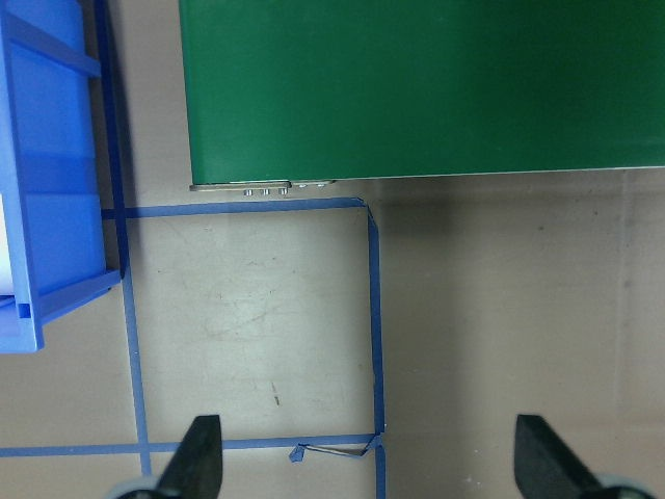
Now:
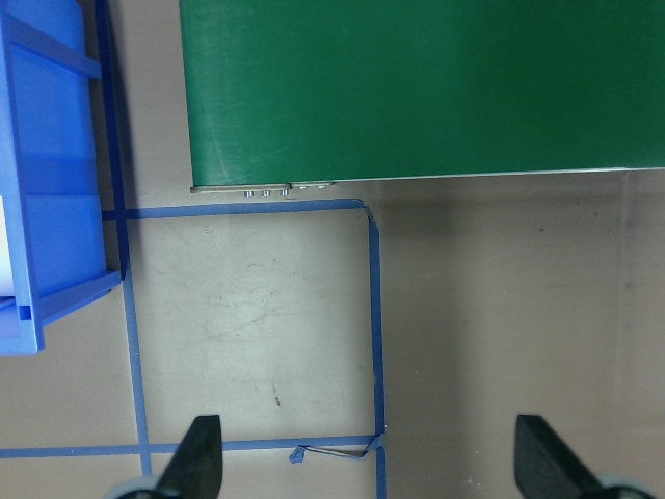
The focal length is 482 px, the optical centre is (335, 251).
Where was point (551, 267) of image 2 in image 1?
[550, 266]
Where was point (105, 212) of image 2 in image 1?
[104, 211]
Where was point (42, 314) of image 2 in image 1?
[41, 312]
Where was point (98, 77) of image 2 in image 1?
[97, 76]
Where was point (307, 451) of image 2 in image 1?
[306, 450]
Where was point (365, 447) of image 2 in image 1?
[364, 446]
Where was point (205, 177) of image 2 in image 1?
[204, 175]
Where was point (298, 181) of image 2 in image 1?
[298, 179]
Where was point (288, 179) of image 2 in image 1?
[287, 177]
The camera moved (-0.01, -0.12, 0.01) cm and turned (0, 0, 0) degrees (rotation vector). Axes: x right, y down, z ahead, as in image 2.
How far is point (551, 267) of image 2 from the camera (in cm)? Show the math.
In image 1: (550, 266)
Lens distortion: small
Without the rotation = (550, 266) rotated by (0, 0, 0) degrees = (550, 266)
Disparity in x = 550 − 551 = -1 px, too small to triangulate
Depth by eye ≈ 46.6 cm
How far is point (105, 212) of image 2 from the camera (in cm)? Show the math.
In image 1: (104, 211)
Lens distortion: small
Without the rotation = (104, 211) rotated by (0, 0, 0) degrees = (104, 211)
Disparity in x = 104 − 105 = -1 px, too small to triangulate
Depth by eye ≈ 45.6 cm
